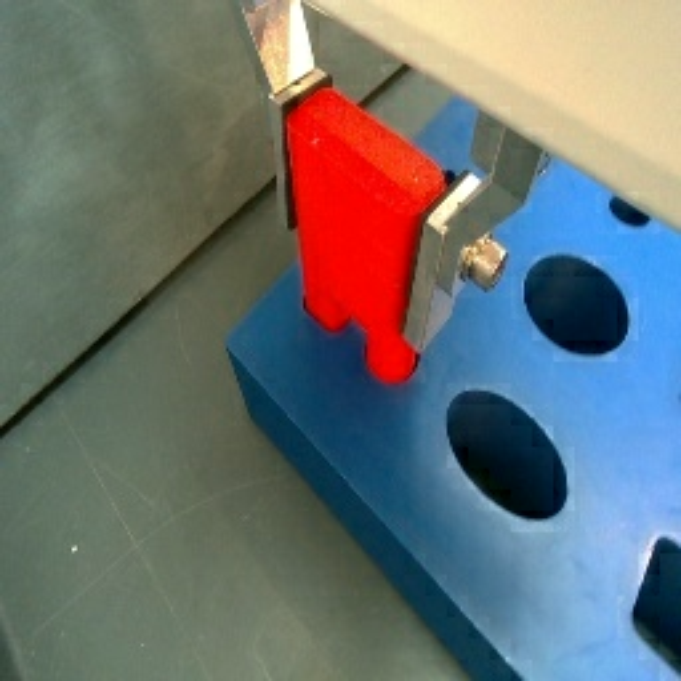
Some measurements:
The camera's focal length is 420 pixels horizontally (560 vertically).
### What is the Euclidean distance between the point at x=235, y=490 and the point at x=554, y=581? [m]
approximately 0.144m

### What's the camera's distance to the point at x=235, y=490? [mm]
approximately 211mm

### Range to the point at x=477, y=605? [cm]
approximately 13.5cm

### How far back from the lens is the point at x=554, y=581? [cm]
approximately 13.7cm

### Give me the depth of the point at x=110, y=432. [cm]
approximately 23.2cm

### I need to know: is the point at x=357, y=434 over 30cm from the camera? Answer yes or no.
no

